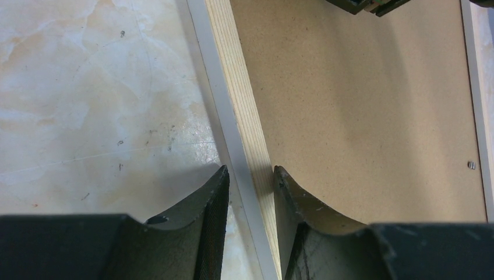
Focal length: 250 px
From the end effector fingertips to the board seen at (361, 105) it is 121 mm.
